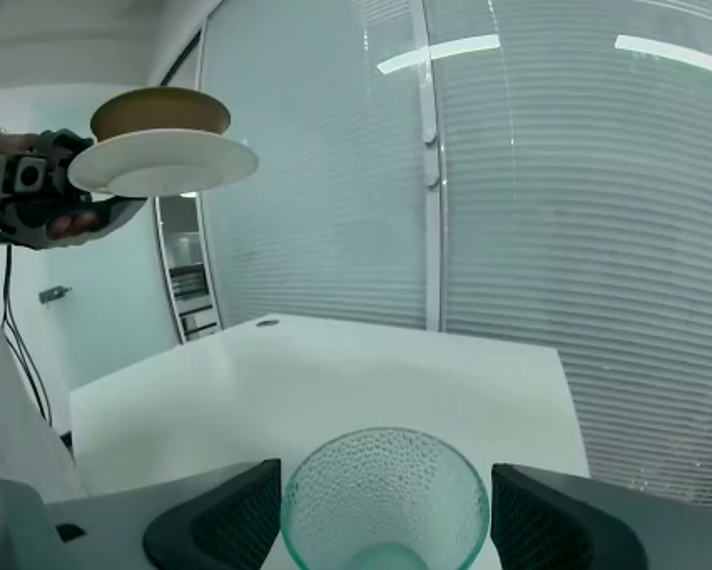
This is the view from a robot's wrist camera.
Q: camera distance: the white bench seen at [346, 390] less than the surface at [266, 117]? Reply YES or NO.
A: YES
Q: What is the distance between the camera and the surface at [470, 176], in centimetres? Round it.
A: Relative to the camera, the surface at [470, 176] sits at a depth of 51 cm.
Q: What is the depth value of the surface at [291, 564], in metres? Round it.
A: From the viewpoint of this photo, the surface at [291, 564] is 0.10 m away.
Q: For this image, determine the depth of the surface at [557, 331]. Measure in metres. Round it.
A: The surface at [557, 331] appears at a camera distance of 0.43 m.
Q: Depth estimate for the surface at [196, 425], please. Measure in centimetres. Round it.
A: From the viewpoint of this photo, the surface at [196, 425] is 26 cm away.
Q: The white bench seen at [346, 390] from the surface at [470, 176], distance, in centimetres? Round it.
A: The actual distance between the white bench seen at [346, 390] and the surface at [470, 176] is close to 50 cm.
